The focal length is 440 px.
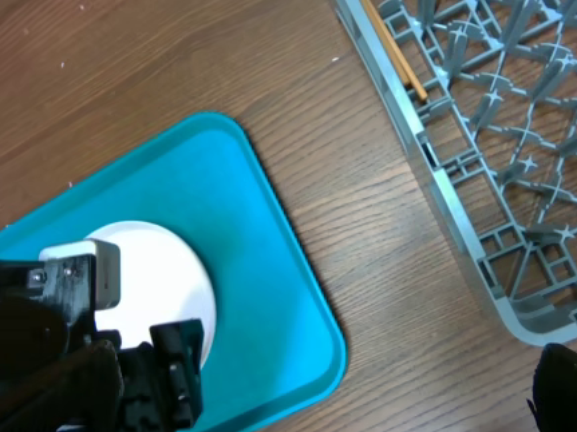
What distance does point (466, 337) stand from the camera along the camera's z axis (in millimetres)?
378

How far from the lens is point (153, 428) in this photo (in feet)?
0.896

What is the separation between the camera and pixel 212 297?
17.53 inches

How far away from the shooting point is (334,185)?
1.370 feet

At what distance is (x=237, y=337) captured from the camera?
1.442ft

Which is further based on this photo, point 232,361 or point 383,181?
point 232,361

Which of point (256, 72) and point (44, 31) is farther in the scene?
point (44, 31)

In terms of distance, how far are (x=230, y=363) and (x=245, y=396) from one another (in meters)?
0.035

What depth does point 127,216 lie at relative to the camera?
0.481m

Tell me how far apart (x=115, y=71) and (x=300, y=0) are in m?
0.219

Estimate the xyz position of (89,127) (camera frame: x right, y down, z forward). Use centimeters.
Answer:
(-22.1, -9.9, 50.2)

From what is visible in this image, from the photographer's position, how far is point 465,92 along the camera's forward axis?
37.8 cm

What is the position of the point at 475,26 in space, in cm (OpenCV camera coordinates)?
(16.2, -16.4, 35.7)

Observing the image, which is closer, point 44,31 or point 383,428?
point 383,428

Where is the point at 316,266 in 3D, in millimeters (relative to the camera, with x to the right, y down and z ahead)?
(28, 49, 421)

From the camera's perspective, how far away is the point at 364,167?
0.409 m

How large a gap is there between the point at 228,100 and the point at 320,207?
14.9 centimetres

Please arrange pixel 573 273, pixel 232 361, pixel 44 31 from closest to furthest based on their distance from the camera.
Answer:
pixel 573 273
pixel 232 361
pixel 44 31

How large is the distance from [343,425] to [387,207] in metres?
0.210

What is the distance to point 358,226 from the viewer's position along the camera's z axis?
410 millimetres

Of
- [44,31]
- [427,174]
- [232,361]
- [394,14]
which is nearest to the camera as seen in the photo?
[427,174]

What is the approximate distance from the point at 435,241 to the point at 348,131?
132 millimetres

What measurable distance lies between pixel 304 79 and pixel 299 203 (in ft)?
0.407
